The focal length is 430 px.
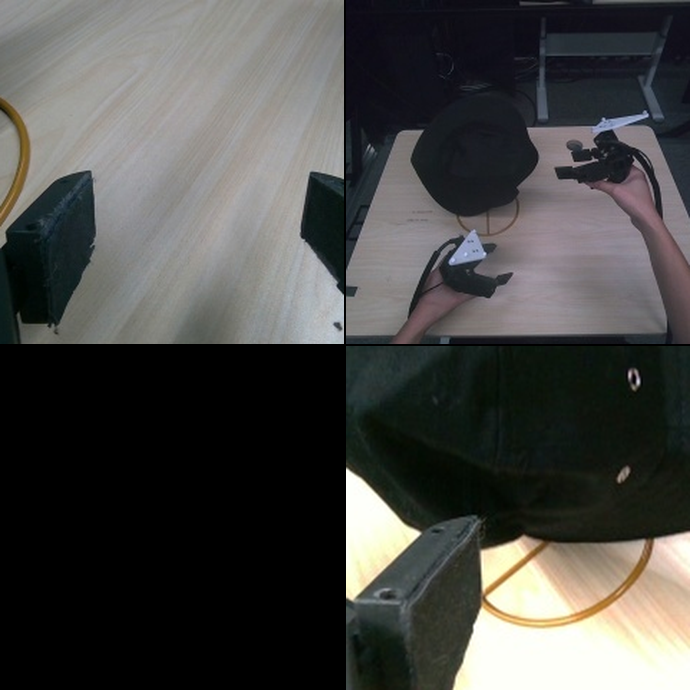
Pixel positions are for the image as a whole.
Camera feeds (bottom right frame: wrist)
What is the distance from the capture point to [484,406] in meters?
0.15

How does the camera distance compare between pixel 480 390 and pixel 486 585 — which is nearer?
pixel 480 390

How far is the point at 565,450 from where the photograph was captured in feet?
0.56

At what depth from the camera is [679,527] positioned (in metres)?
0.26

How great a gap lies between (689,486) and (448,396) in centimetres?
12.9

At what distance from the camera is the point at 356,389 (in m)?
0.16

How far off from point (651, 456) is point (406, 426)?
0.11m

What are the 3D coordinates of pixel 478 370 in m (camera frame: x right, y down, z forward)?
(-0.013, -0.049, 0.146)

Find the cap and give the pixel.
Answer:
(531,392)

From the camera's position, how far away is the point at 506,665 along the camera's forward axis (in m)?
0.31

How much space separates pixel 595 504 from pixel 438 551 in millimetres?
137

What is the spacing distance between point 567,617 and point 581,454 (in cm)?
16.6

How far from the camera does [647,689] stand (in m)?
0.26

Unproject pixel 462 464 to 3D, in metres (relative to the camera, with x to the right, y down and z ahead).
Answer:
(-0.021, -0.021, 0.172)

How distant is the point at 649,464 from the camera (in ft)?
0.64

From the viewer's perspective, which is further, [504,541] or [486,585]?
[486,585]

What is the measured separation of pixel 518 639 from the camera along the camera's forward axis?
315mm

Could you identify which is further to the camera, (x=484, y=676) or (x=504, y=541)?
(x=484, y=676)
